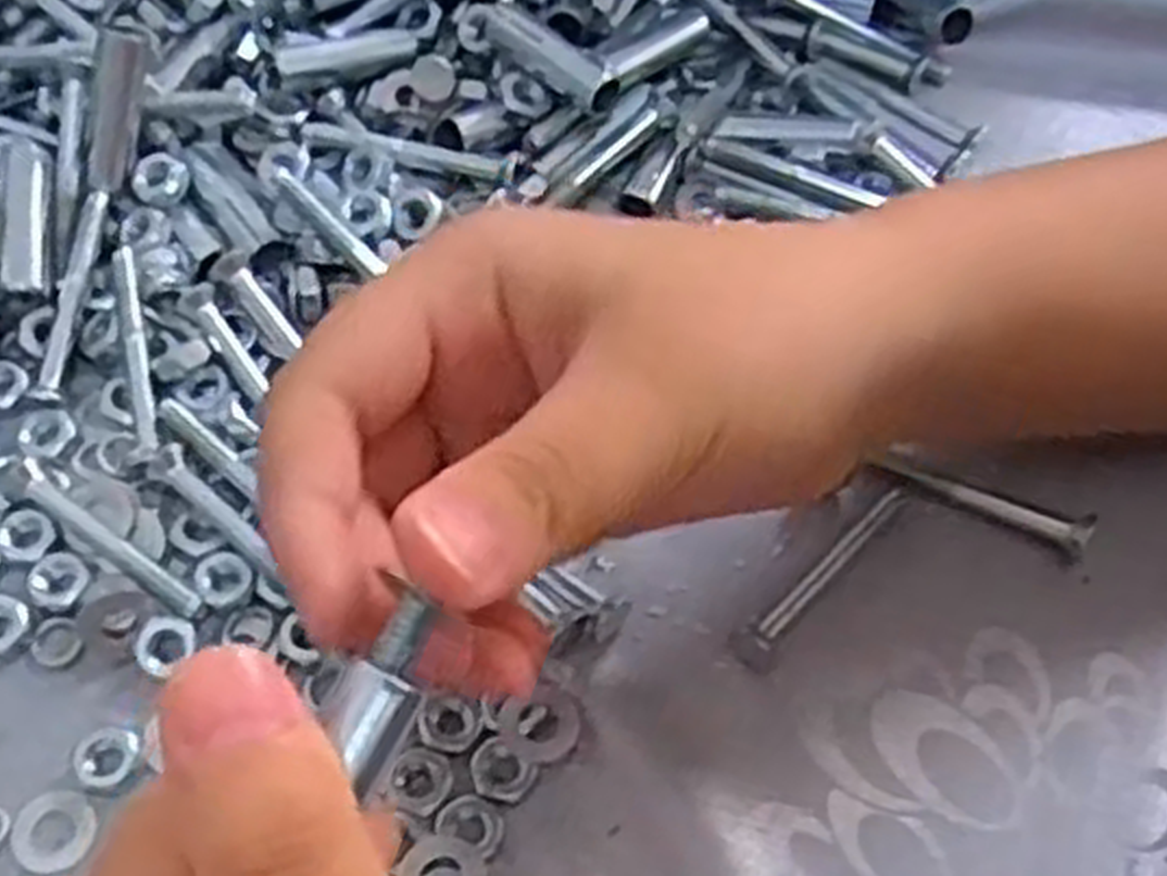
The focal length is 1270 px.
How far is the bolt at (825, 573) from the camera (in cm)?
28.6
